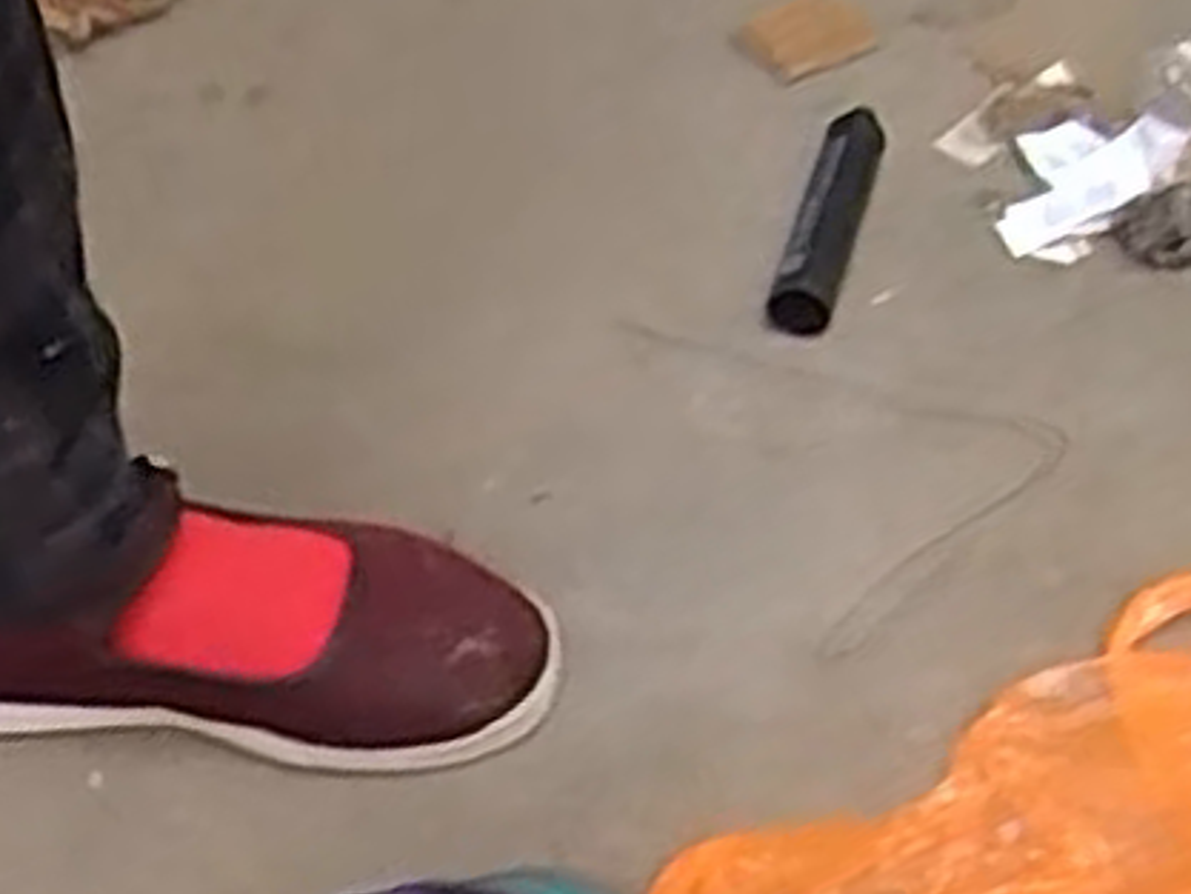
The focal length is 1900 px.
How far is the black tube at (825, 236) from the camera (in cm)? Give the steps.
Endpoints: (866, 106), (788, 337)
Physical size ≈ 10.0 cm
Size in pixels = √((866 - 788)² + (337 - 106)²) = 244 px
Depth = focal length · physical size / size in pixels = 1900 · 10.0 / 244 = 77.9 cm
